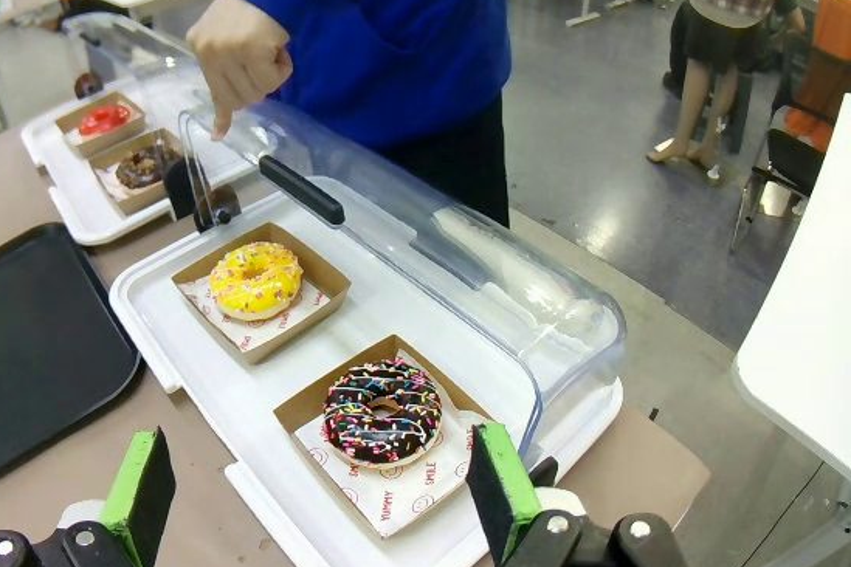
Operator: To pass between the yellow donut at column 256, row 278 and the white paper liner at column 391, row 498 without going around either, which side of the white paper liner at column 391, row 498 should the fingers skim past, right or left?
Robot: left
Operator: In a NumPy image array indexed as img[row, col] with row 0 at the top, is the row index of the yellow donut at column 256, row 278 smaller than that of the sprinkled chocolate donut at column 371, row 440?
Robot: yes
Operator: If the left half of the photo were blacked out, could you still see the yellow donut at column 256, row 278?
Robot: no
